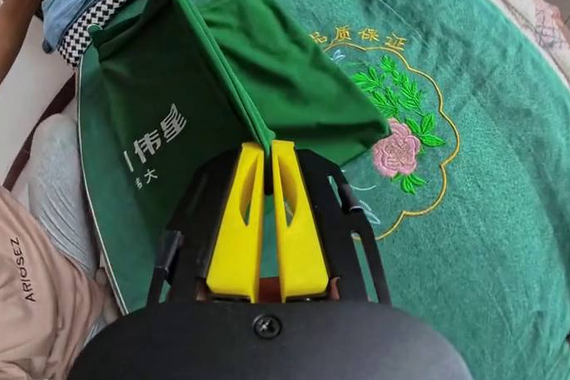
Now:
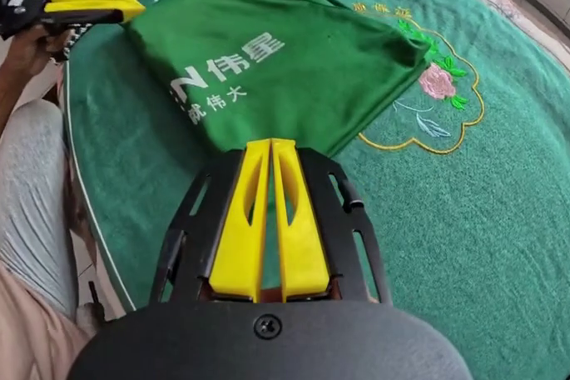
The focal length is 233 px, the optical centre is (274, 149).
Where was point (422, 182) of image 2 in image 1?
hidden
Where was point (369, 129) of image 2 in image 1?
hidden
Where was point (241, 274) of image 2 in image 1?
on the gripper
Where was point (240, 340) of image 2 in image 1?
on the gripper
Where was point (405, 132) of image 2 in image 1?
hidden
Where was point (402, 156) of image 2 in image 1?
hidden
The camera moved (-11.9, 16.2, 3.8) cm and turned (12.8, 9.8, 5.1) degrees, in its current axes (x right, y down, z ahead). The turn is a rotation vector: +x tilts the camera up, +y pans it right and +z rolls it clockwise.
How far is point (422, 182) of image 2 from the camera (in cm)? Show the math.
Same point in image 1: hidden, so can't triangulate
Estimated depth ≈ 18.1 cm
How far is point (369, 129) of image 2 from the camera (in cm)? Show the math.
Same point in image 1: hidden, so can't triangulate
Estimated depth ≈ 21.3 cm
